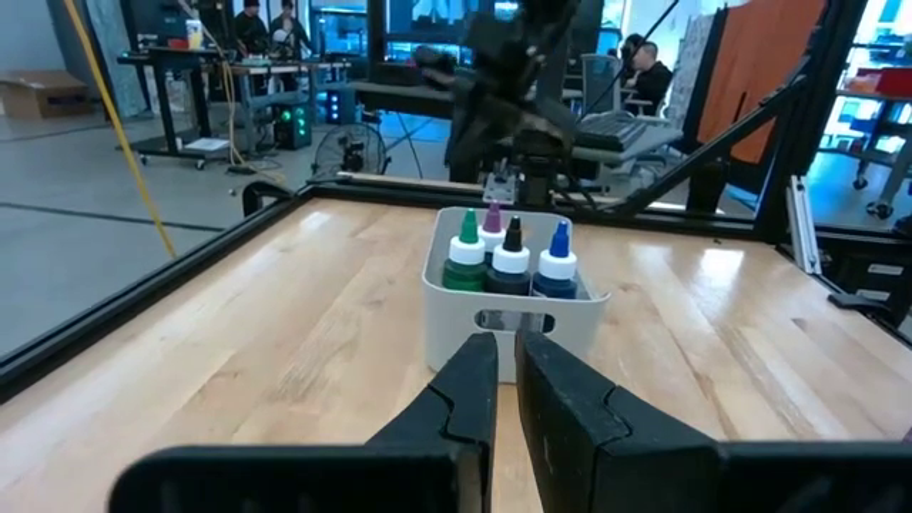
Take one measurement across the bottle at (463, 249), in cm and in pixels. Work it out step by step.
True size ≈ 2.7 cm
Edges: (449, 248), (483, 252)
Apparent size = √((483 − 449)² + (252 − 248)²) = 34 px
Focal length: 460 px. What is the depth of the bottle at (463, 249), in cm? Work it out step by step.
Distance from the camera = focal length × true size ÷ apparent size = 460 × 2.7 ÷ 34 = 36.5 cm
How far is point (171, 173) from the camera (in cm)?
388.6
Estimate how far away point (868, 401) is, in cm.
37.1
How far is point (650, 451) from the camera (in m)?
0.050
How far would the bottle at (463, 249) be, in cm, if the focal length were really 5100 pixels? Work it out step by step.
Distance from the camera = focal length × true size ÷ apparent size = 5100 × 2.7 ÷ 34 = 405.0 cm
